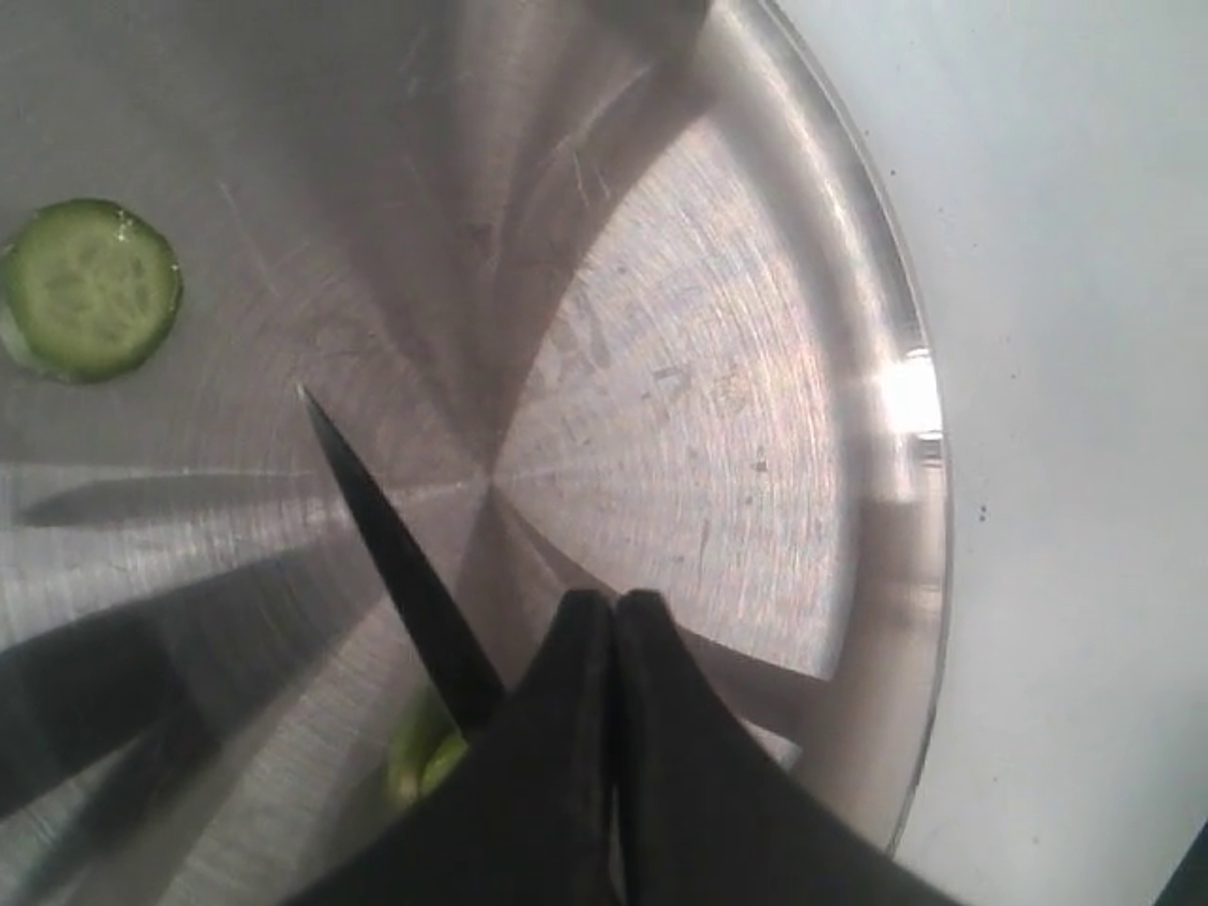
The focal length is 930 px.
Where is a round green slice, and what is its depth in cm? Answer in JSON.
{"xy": [85, 287], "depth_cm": 13.1}
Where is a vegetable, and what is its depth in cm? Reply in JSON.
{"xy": [425, 757], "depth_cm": 16.4}
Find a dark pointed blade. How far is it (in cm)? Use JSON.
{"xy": [395, 548], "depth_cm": 16.4}
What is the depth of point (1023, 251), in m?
0.310
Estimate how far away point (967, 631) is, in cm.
26.8
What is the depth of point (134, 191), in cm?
14.5
